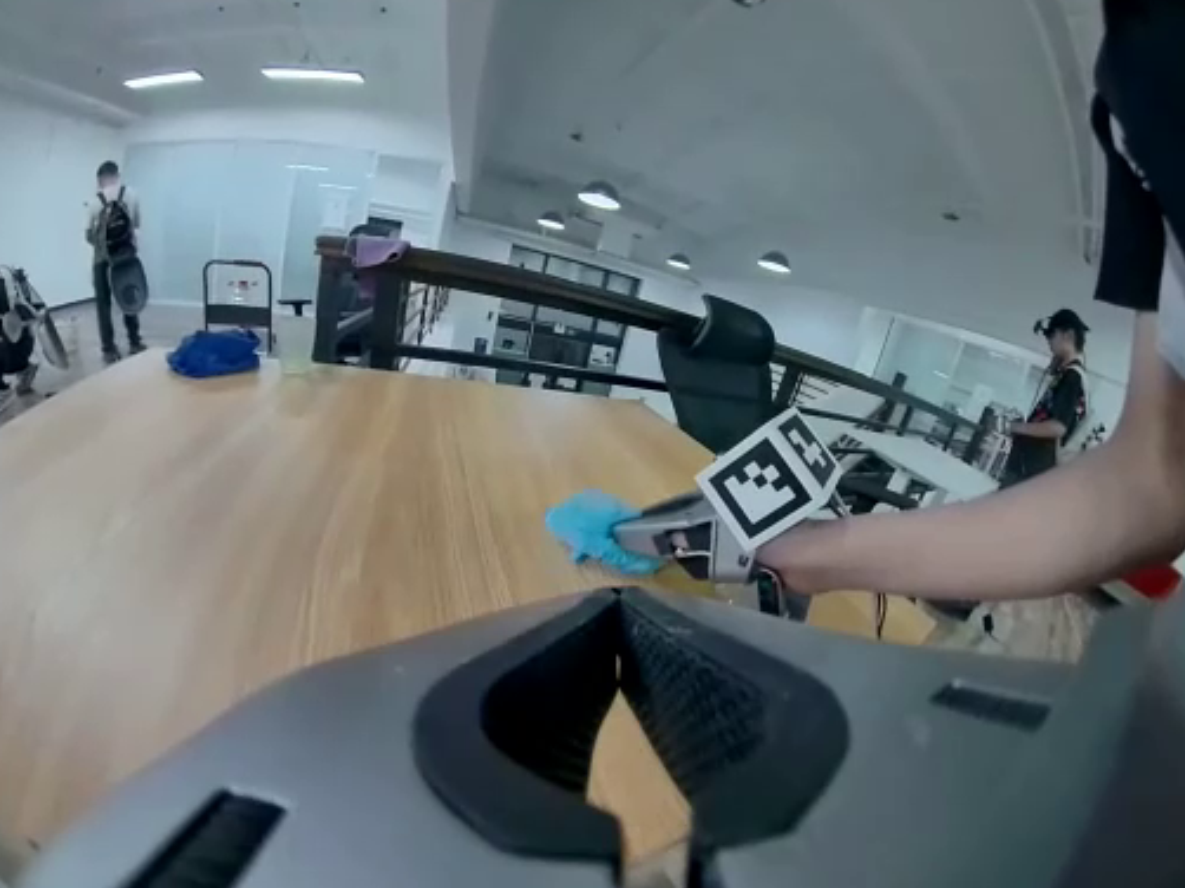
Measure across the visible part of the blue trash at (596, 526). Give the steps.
Real size ≈ 8.6 cm
Edges: (581, 495), (619, 571)
Size in pixels = √((619 - 581)² + (571 - 495)²) = 85 px
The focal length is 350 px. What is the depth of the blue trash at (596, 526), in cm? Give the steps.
Distance = focal length · real size / size in pixels = 350 · 8.6 / 85 = 35.4 cm
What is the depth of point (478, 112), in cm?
211.6
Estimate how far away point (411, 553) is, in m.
0.284
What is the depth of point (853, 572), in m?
0.219
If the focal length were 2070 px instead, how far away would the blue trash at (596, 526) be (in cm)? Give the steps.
Distance = focal length · real size / size in pixels = 2070 · 8.6 / 85 = 209.4 cm
